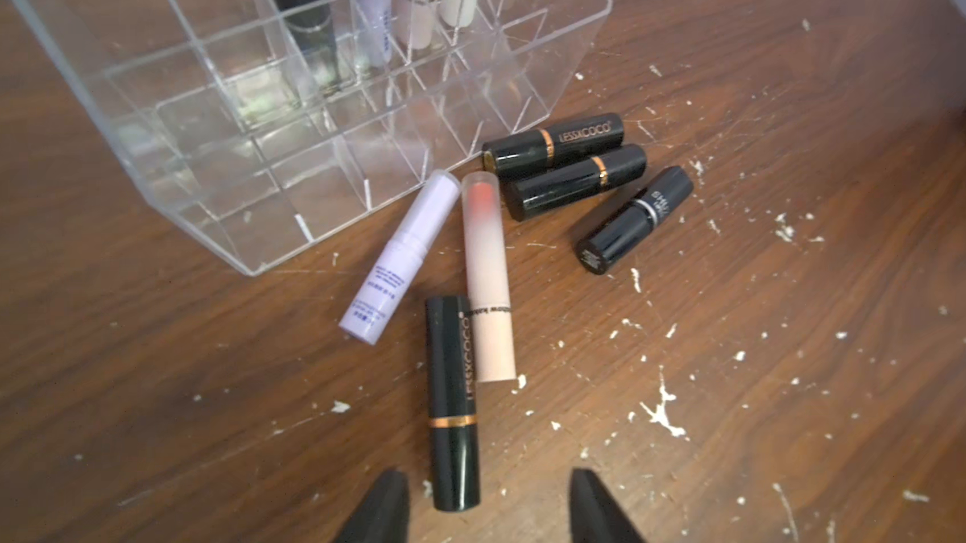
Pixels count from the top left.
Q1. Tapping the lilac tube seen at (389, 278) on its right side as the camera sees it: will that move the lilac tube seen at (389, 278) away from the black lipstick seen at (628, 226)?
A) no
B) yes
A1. B

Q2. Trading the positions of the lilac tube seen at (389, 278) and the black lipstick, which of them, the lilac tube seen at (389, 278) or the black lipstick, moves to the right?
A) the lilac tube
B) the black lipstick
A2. A

